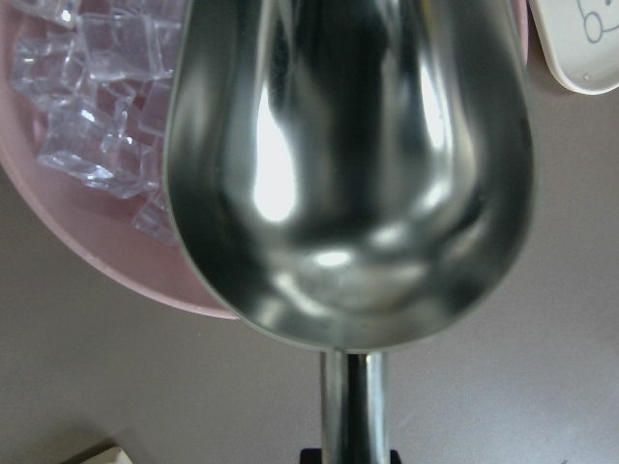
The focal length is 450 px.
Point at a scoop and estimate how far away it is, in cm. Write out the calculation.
Pixel: (349, 159)
Edge pixels: (178, 232), (523, 232)
Apparent span = 523 − 178 = 345 px
True span ≈ 9.6 cm
Depth = focal length × true span ÷ apparent span = 450 × 9.6 ÷ 345 = 12.5 cm
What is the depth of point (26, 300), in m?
0.254
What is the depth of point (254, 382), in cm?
29.3
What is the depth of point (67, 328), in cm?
26.2
